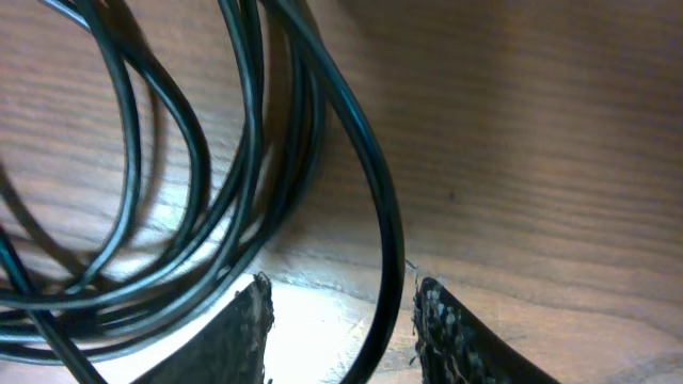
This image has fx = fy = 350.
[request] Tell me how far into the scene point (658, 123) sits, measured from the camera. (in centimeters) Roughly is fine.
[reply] ~13 centimeters
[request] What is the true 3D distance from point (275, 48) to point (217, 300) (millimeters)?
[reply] ~89 millimeters
